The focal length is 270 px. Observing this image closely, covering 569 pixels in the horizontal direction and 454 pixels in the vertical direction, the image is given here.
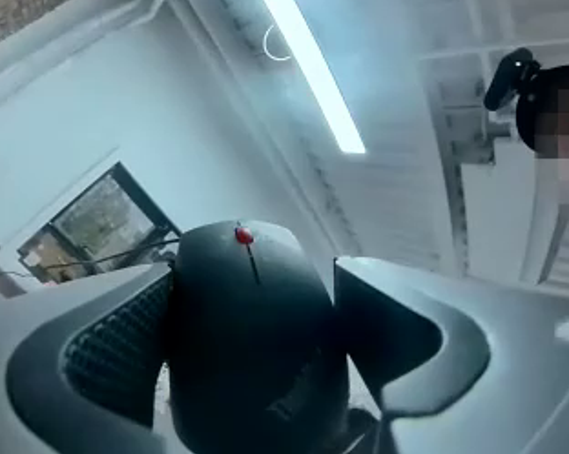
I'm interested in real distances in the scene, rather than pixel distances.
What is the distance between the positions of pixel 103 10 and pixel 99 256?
2.245 metres

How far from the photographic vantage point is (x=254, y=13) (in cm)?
182.5

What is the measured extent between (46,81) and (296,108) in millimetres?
2230

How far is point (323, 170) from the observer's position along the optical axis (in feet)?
10.018

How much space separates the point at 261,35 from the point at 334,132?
1.187 m

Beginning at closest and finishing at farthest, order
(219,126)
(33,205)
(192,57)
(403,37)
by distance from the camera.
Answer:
(403,37) → (33,205) → (192,57) → (219,126)

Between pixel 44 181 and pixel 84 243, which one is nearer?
pixel 44 181

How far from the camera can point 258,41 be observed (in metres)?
2.067

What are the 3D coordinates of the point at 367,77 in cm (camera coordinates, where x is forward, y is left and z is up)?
(180.1, -64.7, 106.4)

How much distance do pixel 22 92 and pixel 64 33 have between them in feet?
1.770

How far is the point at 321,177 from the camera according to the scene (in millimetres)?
3102

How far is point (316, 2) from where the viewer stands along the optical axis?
148.4cm

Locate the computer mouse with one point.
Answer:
(252, 340)

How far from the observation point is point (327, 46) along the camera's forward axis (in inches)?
69.29

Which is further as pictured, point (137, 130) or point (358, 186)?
point (358, 186)

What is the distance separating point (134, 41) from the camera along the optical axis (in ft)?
5.794

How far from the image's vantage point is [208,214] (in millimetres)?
2907

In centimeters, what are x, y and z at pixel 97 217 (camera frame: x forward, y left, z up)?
(221.6, 167.6, -0.7)
